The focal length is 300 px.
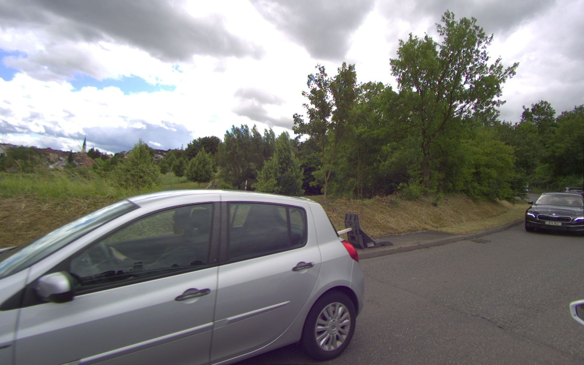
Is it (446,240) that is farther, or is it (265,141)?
(265,141)

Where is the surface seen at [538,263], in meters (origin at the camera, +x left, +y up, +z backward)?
(-5.12, -1.58, -6.26)

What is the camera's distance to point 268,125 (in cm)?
7038

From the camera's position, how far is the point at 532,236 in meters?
9.76

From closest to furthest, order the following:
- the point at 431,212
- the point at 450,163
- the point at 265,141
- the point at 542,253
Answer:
the point at 542,253
the point at 431,212
the point at 450,163
the point at 265,141

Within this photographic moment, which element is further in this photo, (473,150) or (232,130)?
(232,130)

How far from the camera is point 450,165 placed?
16.5 metres

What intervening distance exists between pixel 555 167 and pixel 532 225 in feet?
151

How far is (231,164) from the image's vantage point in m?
65.3

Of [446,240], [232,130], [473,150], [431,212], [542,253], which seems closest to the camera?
[542,253]

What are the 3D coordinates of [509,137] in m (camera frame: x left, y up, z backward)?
(-18.70, 3.99, -26.02)

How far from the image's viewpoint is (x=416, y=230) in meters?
9.84

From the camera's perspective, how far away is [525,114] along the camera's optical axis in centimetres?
6853

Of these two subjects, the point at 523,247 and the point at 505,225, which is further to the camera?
the point at 505,225

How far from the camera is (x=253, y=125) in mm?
66379

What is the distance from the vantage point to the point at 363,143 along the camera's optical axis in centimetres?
1921

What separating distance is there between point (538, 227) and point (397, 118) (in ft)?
23.4

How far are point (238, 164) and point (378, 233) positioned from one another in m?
60.4

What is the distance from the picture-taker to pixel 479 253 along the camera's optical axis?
22.9 ft

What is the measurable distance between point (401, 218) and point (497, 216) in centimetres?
654

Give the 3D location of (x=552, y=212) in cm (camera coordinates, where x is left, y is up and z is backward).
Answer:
(-945, -97, -1096)

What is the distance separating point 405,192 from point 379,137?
24.3 feet

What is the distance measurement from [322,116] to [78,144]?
302 inches
